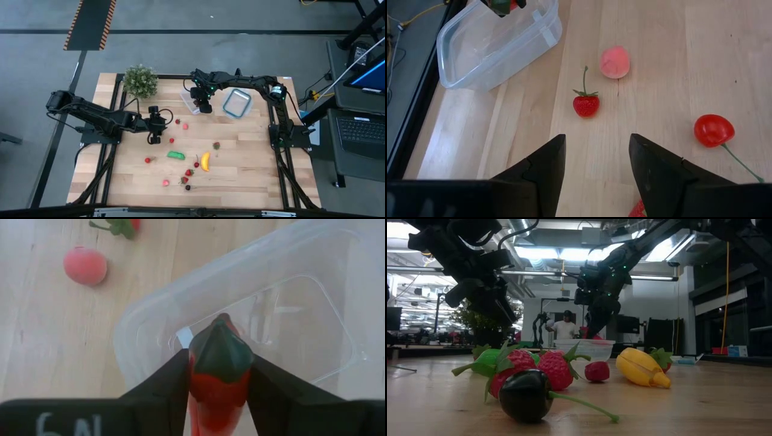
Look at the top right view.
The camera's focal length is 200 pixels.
Is the pink fruit seen at 616,62 at a distance of less than 72 millimeters from the tips of the gripper fingers? True or false?
false
Robot self-check: advance 10 millimeters in gripper direction; still short of the red cherry seen at 713,129? True or false?
true
Horizontally speaking, is the red cherry seen at 713,129 right of the tool tip? True or false?
true
